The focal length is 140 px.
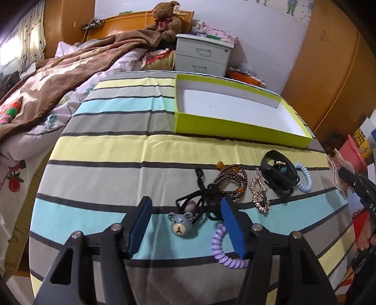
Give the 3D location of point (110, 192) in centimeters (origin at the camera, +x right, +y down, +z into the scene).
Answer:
(-7.8, 3.3, 13.3)

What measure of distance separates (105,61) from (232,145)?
2.580ft

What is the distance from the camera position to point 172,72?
0.338 meters

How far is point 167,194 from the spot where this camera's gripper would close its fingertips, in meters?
0.023

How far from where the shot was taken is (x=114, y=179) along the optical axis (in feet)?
0.465

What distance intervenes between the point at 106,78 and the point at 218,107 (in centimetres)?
30.3

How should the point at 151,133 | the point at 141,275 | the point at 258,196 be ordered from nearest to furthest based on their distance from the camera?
1. the point at 141,275
2. the point at 258,196
3. the point at 151,133

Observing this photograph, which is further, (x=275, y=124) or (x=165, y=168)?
(x=275, y=124)

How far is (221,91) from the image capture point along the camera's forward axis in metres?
0.287

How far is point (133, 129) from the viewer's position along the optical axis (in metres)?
0.190

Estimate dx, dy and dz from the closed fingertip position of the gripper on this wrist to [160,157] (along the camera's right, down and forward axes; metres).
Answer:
(-0.030, -0.039, 0.037)

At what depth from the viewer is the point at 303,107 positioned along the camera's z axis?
69.7cm

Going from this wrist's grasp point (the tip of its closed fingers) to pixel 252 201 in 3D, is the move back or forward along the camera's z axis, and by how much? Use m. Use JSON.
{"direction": "forward", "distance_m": 0.020}

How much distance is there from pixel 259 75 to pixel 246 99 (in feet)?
4.039

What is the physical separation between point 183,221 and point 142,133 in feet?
0.419

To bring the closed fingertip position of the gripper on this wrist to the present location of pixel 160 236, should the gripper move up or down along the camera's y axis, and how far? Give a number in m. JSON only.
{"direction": "down", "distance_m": 0.033}

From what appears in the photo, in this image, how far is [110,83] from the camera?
0.908ft

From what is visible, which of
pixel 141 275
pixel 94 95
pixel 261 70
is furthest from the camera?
pixel 261 70

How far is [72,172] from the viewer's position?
136 millimetres

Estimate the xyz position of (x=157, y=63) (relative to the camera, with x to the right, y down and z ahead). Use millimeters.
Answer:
(-184, -641, 774)

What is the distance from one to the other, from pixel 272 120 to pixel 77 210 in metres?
0.363

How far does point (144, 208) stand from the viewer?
3.78 inches

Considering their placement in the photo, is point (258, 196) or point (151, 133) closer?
point (258, 196)

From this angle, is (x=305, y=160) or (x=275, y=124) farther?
(x=275, y=124)

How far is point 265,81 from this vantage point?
3.763ft

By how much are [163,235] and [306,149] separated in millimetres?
323

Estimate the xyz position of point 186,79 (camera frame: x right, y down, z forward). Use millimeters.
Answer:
(1, -169, 264)
